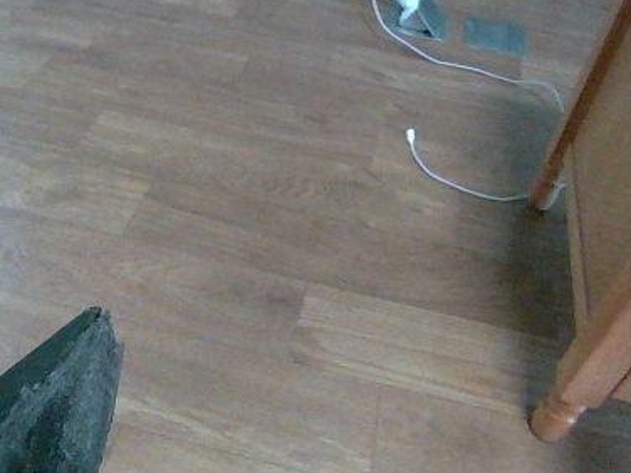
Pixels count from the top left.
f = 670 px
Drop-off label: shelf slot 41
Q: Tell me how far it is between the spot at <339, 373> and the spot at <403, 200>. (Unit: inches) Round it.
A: Around 12 inches, point to point.
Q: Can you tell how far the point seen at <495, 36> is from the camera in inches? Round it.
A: About 53 inches from the camera.
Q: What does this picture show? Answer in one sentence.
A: A wood-look floor with a white cable lying on it, wooden furniture legs on the right, and a dark, worn gripper tip at the lower left.
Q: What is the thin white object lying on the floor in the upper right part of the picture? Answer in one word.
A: Cable
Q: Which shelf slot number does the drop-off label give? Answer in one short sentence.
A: The label gives shelf slot 41.
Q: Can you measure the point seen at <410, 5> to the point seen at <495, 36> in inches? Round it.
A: My estimate is 7 inches.
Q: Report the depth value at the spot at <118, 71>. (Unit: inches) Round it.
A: It's about 43 inches away.
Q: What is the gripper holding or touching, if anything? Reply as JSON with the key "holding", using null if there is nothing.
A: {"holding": null}
